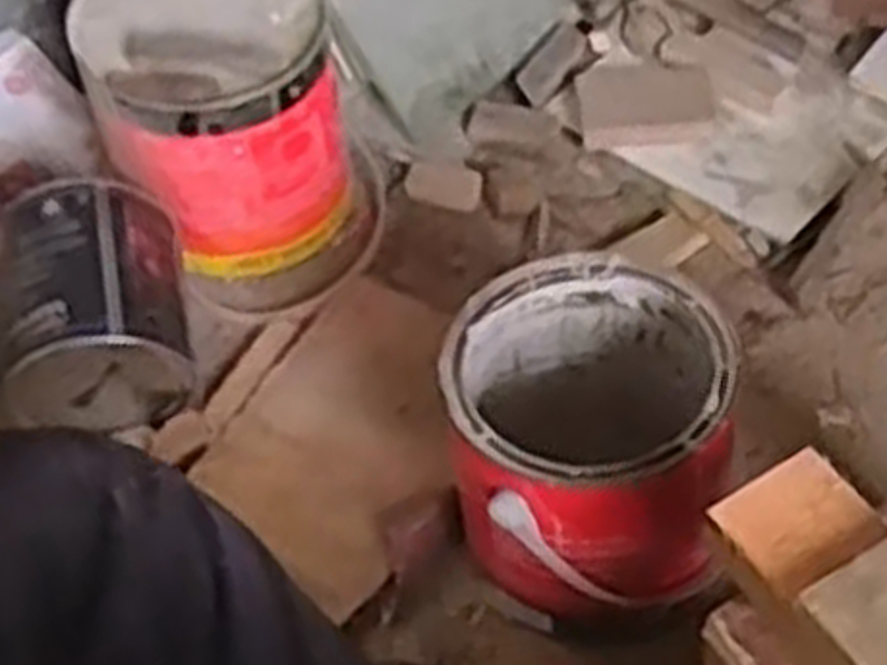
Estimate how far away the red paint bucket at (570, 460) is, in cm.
81.1
